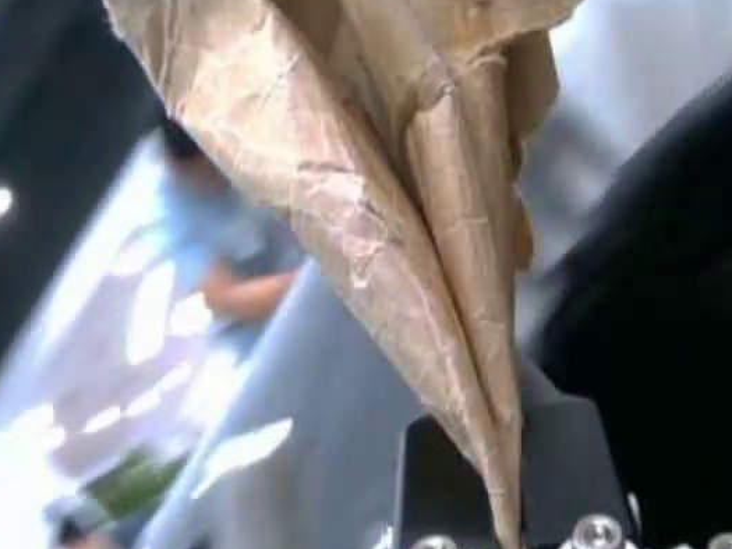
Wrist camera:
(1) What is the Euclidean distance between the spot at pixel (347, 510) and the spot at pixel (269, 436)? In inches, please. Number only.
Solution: 2.9
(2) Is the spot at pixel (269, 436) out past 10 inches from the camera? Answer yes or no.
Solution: yes
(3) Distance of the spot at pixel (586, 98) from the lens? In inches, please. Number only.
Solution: 20.9
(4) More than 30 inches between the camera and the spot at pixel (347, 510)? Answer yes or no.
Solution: no
